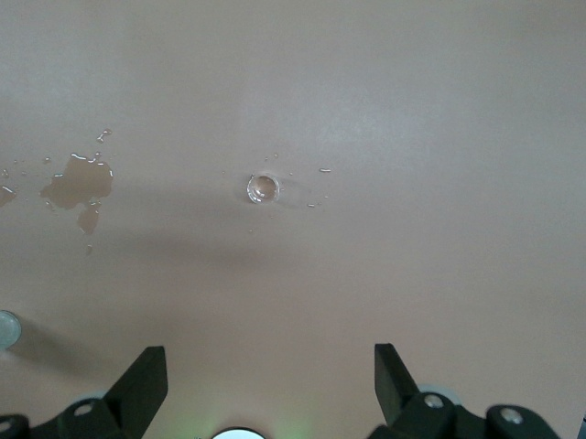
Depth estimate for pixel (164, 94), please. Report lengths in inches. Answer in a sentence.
The z-distance from the camera to pixel (164, 94) is 23.4 in.
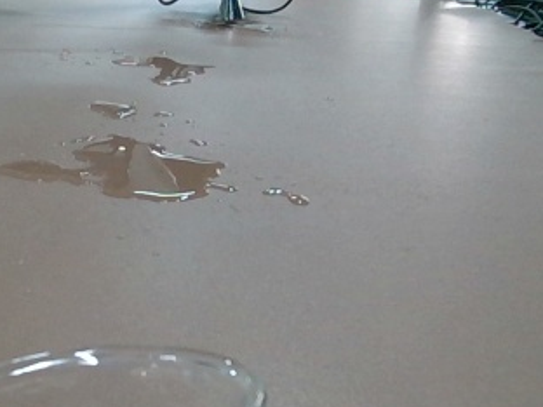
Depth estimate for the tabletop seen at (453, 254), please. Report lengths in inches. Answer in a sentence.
The z-distance from the camera to the tabletop seen at (453, 254) is 13.2 in.
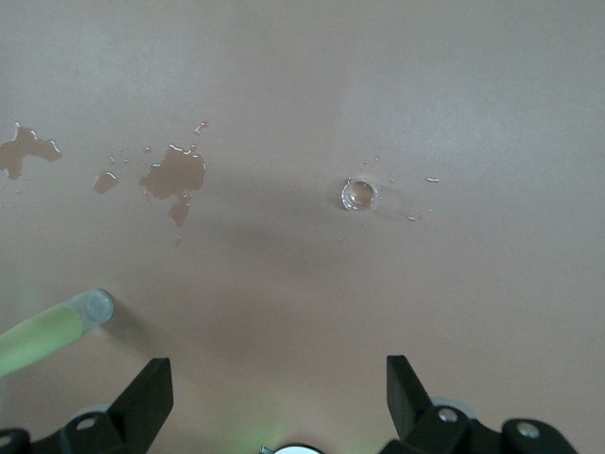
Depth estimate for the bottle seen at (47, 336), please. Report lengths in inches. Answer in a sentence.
The z-distance from the camera to the bottle seen at (47, 336) is 22.7 in.
